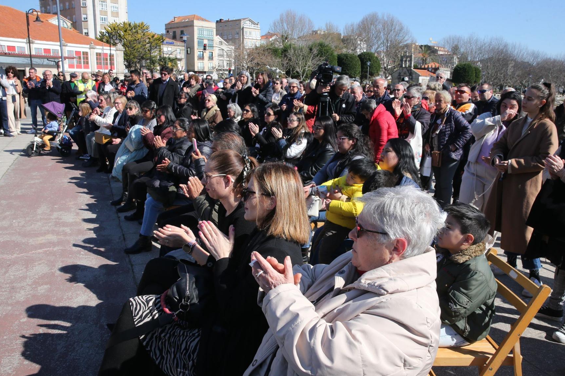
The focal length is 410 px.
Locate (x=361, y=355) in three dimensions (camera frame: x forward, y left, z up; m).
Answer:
(1.39, -0.27, -0.57)

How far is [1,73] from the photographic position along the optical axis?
1544cm

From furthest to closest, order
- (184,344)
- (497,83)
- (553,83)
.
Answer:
1. (497,83)
2. (553,83)
3. (184,344)

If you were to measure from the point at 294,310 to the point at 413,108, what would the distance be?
5.81 m

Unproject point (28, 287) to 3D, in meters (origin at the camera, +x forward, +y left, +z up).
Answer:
(3.90, 2.37, -0.93)

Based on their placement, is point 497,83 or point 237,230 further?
point 497,83

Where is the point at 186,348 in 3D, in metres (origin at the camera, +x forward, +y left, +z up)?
(2.16, 0.50, -0.84)

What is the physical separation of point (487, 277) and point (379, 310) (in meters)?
1.21

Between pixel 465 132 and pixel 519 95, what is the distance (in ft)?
2.50

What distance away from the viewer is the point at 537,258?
3827mm

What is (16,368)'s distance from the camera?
2.81 metres

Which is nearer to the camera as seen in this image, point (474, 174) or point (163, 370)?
point (163, 370)

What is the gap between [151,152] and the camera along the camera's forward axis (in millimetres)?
6537

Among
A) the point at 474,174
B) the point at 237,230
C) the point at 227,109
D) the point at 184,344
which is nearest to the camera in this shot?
the point at 184,344

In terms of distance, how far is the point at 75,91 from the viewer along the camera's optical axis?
1243 centimetres

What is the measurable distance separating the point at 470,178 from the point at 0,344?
4909 millimetres

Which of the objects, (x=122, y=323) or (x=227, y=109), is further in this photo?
(x=227, y=109)

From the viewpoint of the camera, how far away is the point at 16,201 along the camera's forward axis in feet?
21.1

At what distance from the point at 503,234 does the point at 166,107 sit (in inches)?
208

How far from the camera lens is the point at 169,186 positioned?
4.86 m

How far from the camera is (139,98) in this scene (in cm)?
1032

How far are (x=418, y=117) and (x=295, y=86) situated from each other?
2.92m

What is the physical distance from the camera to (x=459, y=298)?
2300 mm
